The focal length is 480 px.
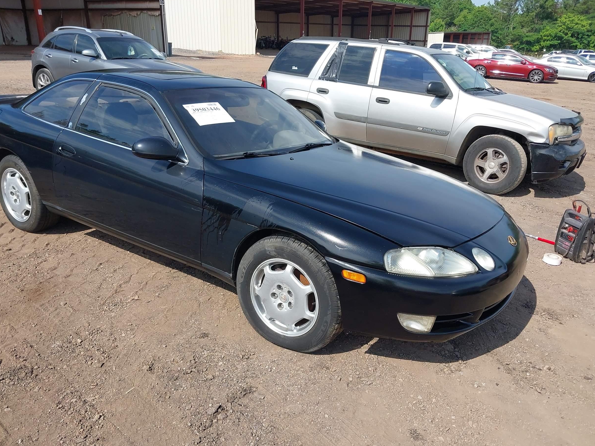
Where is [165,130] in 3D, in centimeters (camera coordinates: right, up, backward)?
(-94, 66, -342)

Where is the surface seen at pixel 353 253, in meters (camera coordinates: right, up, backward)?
(0.31, -0.17, -2.68)

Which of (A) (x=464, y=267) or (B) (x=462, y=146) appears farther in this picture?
(B) (x=462, y=146)

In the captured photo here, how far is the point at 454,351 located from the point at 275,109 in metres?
2.43

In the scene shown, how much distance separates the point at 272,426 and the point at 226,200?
4.54 feet

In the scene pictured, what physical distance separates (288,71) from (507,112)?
11.1ft

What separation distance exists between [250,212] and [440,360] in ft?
5.05

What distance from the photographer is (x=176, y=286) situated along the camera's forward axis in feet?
12.4

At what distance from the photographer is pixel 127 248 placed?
4.42 m

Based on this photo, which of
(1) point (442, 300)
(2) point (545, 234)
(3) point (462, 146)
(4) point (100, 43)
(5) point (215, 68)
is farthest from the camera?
(5) point (215, 68)

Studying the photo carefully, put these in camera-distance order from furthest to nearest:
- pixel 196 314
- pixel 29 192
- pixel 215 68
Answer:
pixel 215 68 → pixel 29 192 → pixel 196 314

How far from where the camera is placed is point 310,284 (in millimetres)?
2849

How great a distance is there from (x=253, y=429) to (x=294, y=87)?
597 cm

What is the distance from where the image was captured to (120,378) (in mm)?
2777

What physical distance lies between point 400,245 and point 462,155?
433 cm

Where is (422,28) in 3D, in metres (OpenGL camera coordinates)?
(12.31, 19.26, -47.71)

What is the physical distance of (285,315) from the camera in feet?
9.88

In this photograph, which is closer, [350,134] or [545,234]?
[545,234]

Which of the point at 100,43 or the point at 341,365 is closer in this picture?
the point at 341,365

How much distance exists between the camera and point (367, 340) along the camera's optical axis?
3.24m

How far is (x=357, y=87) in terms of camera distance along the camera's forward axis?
7.05 m

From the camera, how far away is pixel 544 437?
247 cm

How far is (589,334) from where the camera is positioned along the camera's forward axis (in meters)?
3.41
